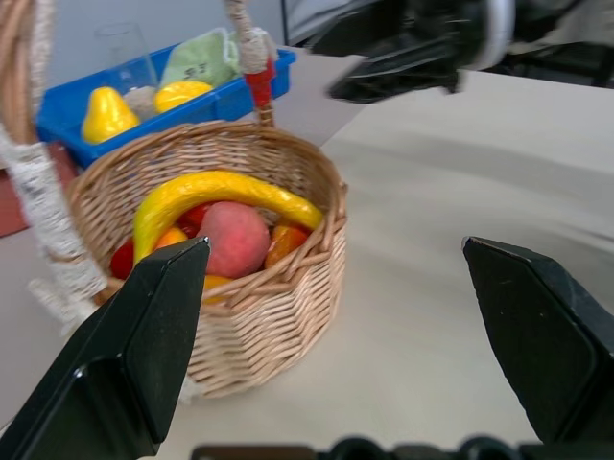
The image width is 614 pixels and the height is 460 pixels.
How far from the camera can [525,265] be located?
0.245ft

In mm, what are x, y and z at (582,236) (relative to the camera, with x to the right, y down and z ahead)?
(256, 5, 345)

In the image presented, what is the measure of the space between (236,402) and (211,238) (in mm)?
113

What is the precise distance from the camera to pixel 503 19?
210mm

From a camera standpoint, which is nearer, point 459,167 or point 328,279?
point 328,279

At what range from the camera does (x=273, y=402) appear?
25.3 cm

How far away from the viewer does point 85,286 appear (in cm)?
18.0

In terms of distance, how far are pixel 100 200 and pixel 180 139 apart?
0.082 metres

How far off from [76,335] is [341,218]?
0.192 meters

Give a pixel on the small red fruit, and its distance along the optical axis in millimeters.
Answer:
(123,259), 288 millimeters

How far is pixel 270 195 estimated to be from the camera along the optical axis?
0.911 feet

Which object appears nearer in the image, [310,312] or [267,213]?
[310,312]

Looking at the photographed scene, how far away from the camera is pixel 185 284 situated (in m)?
0.085

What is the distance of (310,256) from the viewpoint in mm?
218

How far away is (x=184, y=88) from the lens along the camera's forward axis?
517mm

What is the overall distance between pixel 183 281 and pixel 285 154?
0.250 m

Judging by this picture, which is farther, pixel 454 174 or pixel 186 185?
pixel 454 174

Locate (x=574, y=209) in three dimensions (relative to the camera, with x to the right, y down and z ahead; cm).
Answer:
(26.7, -2.2, 37.2)
